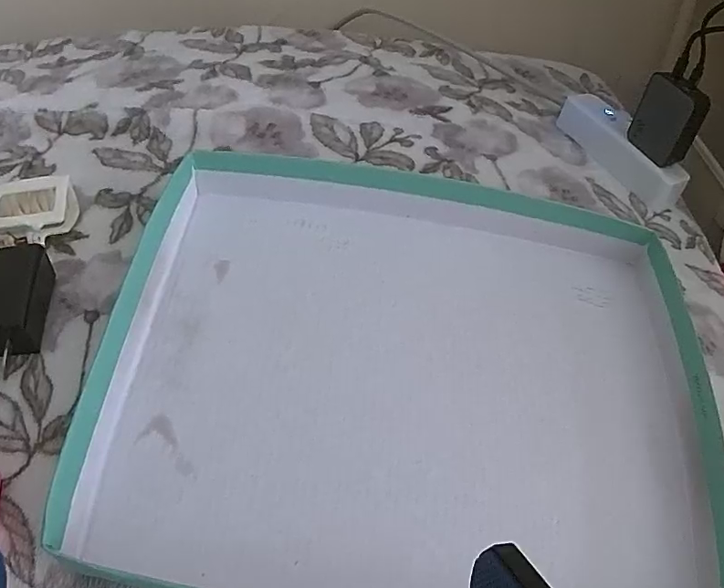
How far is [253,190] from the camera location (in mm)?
324

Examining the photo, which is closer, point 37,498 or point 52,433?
point 37,498

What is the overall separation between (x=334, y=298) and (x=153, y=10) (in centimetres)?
42.2

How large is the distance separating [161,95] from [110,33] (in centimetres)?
17.7

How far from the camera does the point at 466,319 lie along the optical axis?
0.949 feet

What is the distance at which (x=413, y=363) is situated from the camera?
26.5 centimetres

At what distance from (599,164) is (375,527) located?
1.149 feet

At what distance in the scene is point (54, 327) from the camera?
25.3 centimetres

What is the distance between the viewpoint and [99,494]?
0.20 meters

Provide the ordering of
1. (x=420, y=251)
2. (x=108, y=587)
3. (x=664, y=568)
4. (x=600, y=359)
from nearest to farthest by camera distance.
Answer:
(x=108, y=587) < (x=664, y=568) < (x=600, y=359) < (x=420, y=251)

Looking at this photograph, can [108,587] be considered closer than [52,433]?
Yes

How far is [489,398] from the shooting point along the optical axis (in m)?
0.26

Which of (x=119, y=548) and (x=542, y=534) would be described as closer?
(x=119, y=548)

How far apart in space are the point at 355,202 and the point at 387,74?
0.19 metres

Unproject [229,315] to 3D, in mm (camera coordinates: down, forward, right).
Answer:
(10, 268, -64)

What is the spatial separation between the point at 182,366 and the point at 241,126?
19.9 centimetres

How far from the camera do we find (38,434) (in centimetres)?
21.4

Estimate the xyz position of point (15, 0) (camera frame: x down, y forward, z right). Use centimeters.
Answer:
(-34.1, 46.8, -34.5)

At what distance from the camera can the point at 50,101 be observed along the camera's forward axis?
15.25 inches

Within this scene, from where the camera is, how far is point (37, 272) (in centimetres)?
24.4

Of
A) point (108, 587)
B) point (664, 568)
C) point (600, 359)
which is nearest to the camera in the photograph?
point (108, 587)

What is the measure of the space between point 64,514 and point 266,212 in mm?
202

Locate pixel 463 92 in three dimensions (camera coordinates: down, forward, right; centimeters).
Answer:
(-17.3, 46.1, 9.3)
